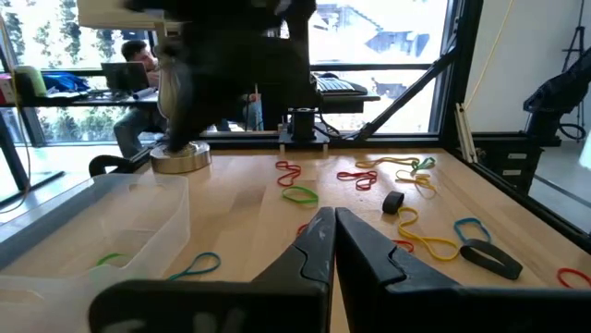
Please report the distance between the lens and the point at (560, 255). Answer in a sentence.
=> The point at (560, 255) appears at a camera distance of 36.0 centimetres.
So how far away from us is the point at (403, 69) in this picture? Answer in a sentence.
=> Measured from the camera, the point at (403, 69) is 276.5 centimetres away.
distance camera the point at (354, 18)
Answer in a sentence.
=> The range from the camera to the point at (354, 18) is 260.3 centimetres.
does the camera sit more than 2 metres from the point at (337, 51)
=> Yep
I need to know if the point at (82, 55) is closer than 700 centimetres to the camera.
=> Yep
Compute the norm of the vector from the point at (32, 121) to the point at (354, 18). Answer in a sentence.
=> The point at (32, 121) and the point at (354, 18) sit about 357.2 centimetres from each other.
